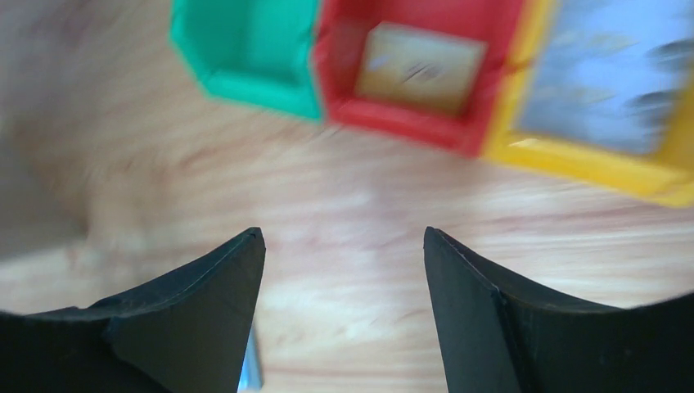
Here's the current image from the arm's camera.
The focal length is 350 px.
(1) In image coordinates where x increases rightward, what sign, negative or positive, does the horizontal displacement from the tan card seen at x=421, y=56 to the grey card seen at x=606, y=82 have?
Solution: positive
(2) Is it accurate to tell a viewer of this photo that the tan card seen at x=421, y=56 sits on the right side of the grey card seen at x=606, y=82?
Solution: no
